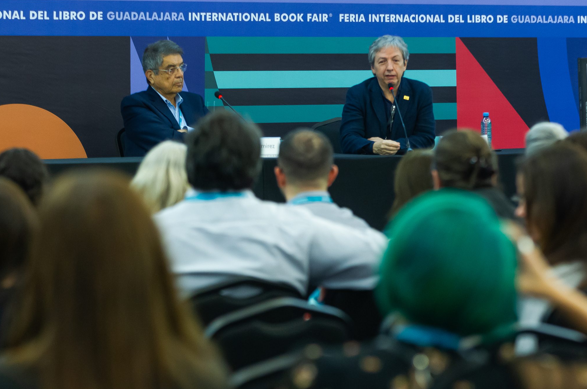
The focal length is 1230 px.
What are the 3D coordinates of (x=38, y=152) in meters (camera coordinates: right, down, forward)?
(-1.96, -0.32, 9.41)

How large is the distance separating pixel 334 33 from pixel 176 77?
2.14m

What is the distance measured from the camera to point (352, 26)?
1025 centimetres

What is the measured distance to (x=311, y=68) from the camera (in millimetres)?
10389

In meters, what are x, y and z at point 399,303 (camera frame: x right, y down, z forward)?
(0.14, 0.14, 1.56)

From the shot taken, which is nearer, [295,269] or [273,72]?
[295,269]

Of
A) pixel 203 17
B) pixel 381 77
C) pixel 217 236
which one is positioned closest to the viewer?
pixel 217 236

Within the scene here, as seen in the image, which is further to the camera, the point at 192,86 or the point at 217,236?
the point at 192,86

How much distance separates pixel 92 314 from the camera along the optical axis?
1374 mm

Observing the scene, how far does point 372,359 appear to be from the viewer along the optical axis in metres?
1.57

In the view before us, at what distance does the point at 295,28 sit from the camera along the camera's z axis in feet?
33.3

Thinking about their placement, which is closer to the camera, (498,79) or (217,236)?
(217,236)

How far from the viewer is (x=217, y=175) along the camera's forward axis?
315 cm

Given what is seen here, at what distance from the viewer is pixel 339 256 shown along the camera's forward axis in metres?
3.12

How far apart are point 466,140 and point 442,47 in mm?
6861

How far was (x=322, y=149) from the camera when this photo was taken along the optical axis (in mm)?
4015

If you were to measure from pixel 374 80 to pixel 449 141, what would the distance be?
4.59m

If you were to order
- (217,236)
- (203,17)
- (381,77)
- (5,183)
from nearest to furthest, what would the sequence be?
(5,183)
(217,236)
(381,77)
(203,17)

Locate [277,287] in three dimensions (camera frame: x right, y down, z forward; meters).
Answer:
(-0.03, 0.19, 2.55)

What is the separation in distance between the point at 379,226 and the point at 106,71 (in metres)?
3.34

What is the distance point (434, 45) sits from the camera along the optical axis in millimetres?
10538

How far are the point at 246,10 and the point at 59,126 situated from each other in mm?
1772

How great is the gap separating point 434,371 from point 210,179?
5.50 feet
